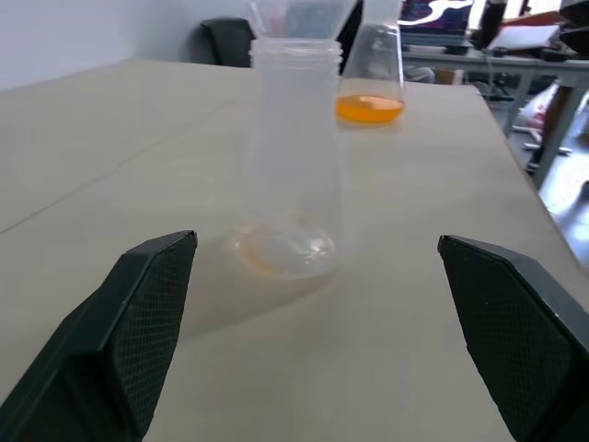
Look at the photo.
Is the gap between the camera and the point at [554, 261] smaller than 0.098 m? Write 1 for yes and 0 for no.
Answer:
0
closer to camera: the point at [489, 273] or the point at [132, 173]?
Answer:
the point at [489, 273]
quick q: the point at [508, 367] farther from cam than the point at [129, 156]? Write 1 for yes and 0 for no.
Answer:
0
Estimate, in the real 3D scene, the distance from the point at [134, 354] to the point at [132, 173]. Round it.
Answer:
0.31 m
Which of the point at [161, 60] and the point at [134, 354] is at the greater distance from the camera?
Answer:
the point at [161, 60]
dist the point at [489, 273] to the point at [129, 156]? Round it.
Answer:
0.37 m
